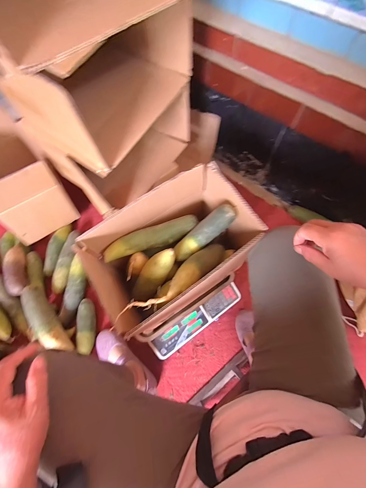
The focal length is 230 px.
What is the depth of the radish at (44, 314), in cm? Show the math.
Edges: (27, 285), (64, 350)
Actual size ≈ 22.9 cm
Apparent size = √((64 - 27)² + (350 - 285)²) = 75 px
Distance = focal length × actual size / apparent size = 230 × 22.9 / 75 = 70.2 cm
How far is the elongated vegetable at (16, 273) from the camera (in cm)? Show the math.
Edges: (12, 246), (17, 296)
Actual size ≈ 16.6 cm
Apparent size = √((17 - 12)² + (296 - 246)²) = 50 px
Distance = focal length × actual size / apparent size = 230 × 16.6 / 50 = 76.4 cm
